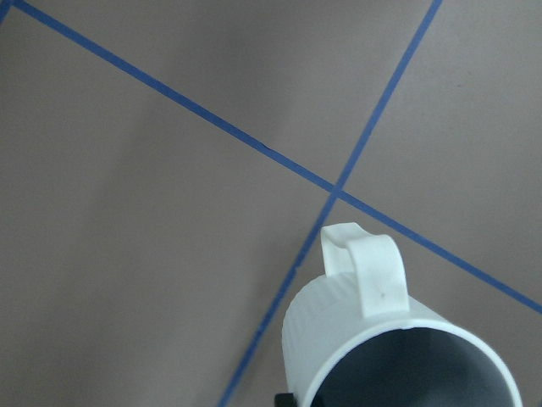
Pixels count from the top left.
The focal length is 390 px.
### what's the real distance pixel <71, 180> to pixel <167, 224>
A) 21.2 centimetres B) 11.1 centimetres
B)

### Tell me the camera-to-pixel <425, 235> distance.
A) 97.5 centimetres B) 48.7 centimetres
B)

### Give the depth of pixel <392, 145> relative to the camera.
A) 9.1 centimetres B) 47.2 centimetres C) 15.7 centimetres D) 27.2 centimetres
B)

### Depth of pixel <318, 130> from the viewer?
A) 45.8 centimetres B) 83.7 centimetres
A)

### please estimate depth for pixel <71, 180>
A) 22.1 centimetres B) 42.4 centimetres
B)

